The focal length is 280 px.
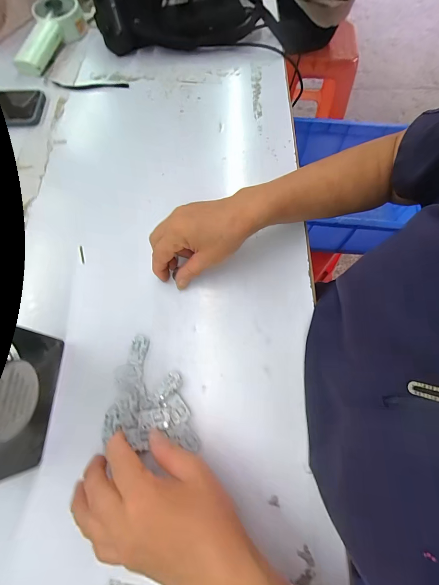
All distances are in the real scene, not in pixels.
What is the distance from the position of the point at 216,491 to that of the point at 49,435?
0.183m

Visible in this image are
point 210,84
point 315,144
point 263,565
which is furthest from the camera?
point 315,144

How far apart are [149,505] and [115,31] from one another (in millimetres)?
661

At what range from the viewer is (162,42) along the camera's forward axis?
491 mm

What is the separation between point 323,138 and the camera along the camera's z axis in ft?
2.200

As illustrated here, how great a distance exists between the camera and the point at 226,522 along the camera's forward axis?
0.214 m

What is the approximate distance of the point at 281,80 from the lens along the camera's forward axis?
51.2 centimetres

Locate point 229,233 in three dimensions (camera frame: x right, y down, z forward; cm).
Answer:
(1.1, -6.1, 28.6)

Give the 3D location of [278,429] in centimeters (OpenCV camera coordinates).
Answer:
(5.9, 13.5, 28.5)

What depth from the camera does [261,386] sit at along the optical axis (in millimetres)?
302

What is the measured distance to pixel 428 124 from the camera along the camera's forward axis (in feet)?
0.816

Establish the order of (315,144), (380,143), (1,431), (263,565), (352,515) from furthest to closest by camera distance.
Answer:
(315,144)
(380,143)
(1,431)
(263,565)
(352,515)

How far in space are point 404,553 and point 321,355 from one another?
14.0 centimetres

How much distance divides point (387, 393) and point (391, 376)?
0.011 metres

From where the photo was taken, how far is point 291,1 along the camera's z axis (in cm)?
76.2

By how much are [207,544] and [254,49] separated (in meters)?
0.671

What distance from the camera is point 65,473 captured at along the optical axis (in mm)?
296

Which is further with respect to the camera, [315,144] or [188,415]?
[315,144]

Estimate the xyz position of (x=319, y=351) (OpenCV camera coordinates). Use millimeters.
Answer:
(99, 57, 275)

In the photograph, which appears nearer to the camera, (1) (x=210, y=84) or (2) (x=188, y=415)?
(2) (x=188, y=415)

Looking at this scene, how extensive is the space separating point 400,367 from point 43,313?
365 mm

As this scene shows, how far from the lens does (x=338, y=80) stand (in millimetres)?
1018

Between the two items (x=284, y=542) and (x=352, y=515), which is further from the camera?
(x=284, y=542)
